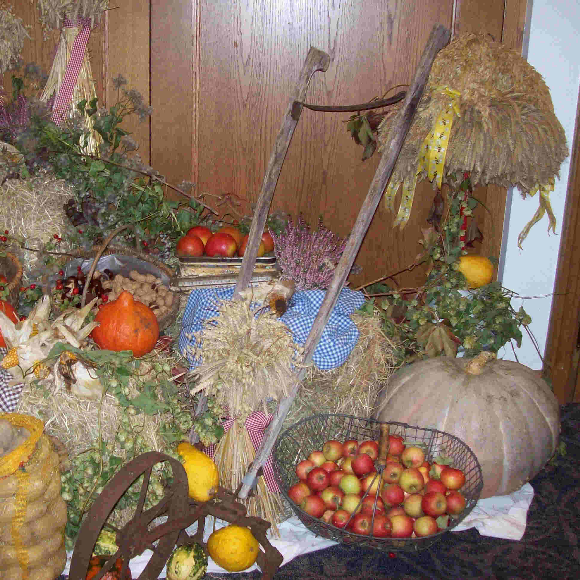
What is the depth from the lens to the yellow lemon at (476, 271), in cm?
295.0
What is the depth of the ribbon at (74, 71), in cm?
292.0
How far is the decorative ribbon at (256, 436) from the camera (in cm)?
242.0
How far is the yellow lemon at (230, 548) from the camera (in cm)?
232.3
